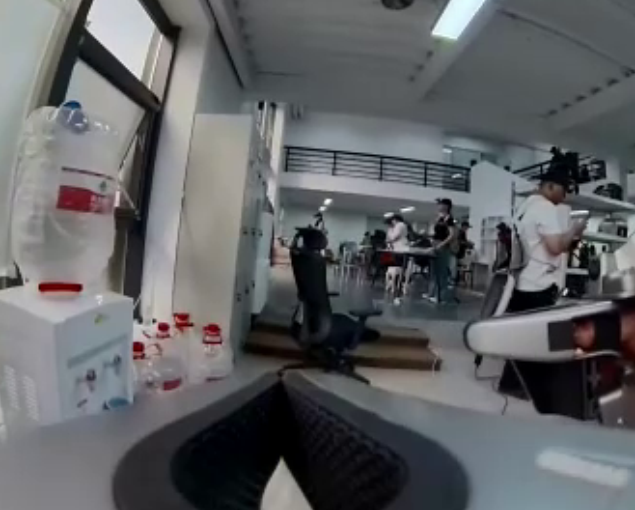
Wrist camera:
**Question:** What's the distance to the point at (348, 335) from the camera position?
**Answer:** 194.0 centimetres.

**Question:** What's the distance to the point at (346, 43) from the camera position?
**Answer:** 230.6 centimetres.

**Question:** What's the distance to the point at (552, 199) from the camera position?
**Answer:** 198.9 centimetres.

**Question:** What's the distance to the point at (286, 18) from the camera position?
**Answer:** 198.8 centimetres.

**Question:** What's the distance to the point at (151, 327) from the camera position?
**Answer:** 168.3 centimetres.

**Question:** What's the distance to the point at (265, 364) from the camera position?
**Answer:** 233.6 centimetres.

